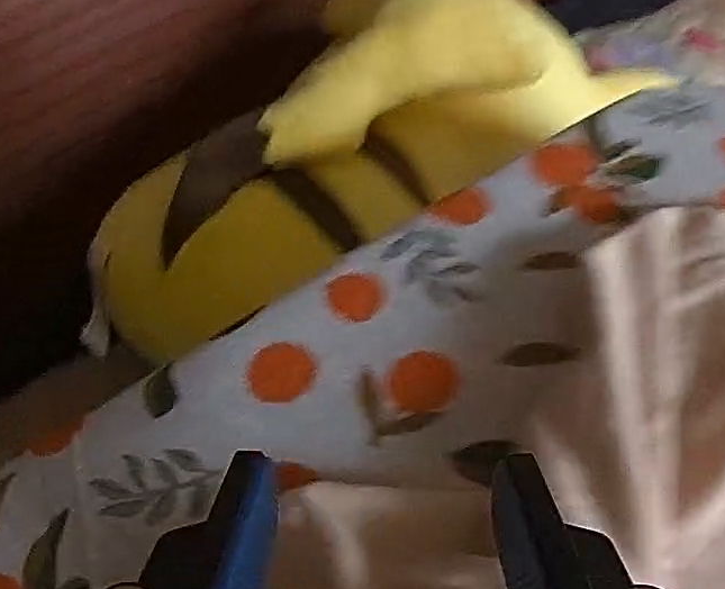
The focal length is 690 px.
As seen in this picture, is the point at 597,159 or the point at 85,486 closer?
the point at 85,486

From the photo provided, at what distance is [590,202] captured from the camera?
27.2 cm

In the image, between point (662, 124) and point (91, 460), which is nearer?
point (91, 460)

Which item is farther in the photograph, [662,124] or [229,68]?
[229,68]

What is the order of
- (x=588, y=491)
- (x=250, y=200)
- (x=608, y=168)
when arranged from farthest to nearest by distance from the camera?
(x=250, y=200)
(x=608, y=168)
(x=588, y=491)

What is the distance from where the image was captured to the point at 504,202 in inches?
10.97

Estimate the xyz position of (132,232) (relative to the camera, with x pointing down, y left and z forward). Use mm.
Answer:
(-40, 147, 428)

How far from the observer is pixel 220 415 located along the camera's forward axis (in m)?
0.232

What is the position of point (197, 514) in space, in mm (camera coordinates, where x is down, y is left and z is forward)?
(69, 52, 209)

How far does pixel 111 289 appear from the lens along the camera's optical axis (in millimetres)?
428

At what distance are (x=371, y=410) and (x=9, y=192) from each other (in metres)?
0.553

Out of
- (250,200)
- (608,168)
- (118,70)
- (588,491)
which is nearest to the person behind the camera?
(588,491)

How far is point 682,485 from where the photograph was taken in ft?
0.626

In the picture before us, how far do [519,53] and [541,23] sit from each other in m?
0.079

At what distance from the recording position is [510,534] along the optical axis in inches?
3.90

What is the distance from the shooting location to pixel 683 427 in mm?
202

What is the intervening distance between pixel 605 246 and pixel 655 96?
4.62 inches

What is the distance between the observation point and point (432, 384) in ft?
0.754

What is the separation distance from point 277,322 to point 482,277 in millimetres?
77

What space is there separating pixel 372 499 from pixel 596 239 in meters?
0.133

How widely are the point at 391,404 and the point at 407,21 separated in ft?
0.980

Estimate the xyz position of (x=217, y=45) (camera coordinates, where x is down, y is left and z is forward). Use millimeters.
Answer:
(-252, 148, 668)

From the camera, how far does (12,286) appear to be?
2.273ft
